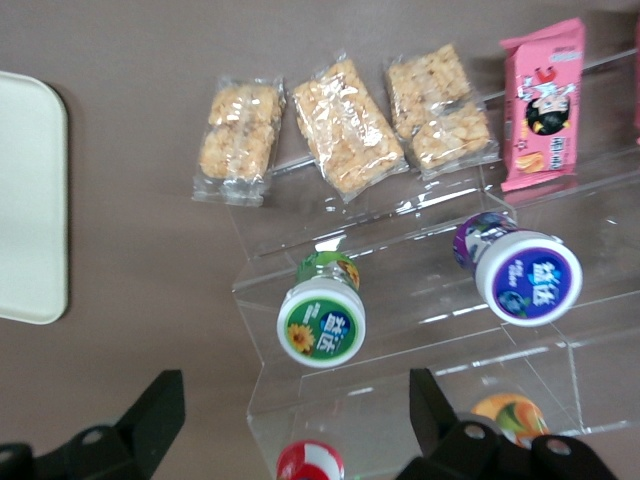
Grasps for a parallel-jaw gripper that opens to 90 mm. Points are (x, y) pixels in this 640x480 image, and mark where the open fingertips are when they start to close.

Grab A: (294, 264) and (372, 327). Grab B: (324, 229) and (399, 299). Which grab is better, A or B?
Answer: A

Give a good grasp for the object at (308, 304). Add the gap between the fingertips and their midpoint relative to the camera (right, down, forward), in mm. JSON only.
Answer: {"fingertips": [[269, 299], [379, 317]], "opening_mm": 77, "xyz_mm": [0, 47, 264]}

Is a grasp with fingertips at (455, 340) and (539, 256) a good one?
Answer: No

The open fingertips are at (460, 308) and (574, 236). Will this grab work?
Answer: Yes

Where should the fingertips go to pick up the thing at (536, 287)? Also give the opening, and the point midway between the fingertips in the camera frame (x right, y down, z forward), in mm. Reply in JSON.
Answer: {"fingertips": [[471, 308], [558, 219]], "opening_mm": 78, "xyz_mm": [123, 16, 249]}

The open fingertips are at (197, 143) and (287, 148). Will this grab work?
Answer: Yes

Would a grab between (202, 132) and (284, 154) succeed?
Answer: Yes

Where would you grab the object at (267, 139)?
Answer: [[197, 133], [289, 147]]

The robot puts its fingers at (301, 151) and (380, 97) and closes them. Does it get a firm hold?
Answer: Yes

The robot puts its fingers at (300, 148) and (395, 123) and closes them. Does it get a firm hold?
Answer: No

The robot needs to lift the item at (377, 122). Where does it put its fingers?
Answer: [[311, 170], [380, 96]]

